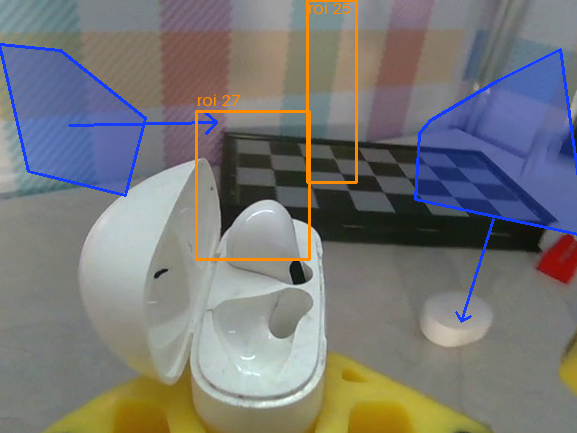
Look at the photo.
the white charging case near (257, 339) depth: 68 mm
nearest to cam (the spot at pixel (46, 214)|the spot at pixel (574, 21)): the spot at pixel (46, 214)
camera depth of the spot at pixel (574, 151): 199 mm
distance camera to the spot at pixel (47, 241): 417 mm
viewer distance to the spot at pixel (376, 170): 548 mm
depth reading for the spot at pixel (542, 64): 781 mm
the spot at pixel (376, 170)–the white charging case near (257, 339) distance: 498 mm
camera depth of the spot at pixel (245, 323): 70 mm
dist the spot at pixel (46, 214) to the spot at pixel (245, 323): 457 mm
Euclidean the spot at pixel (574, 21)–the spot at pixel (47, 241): 818 mm
